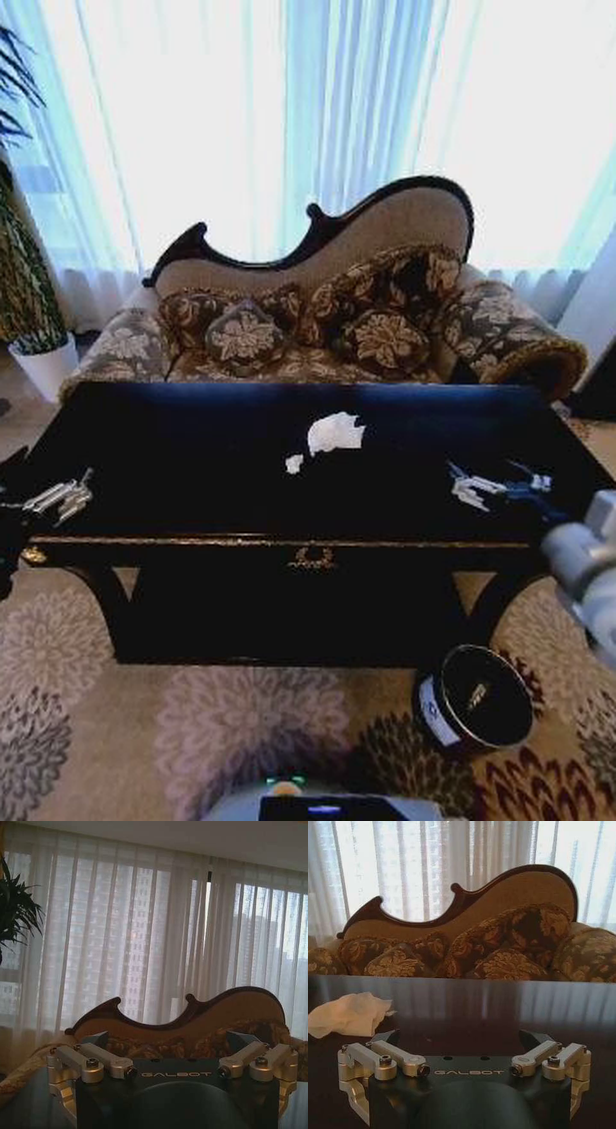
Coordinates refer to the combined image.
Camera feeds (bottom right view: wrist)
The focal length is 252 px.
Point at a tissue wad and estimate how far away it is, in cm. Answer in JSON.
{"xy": [346, 1014], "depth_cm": 41.4}
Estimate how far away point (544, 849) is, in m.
2.090
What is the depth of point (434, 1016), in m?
0.449
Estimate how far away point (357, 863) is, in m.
2.254
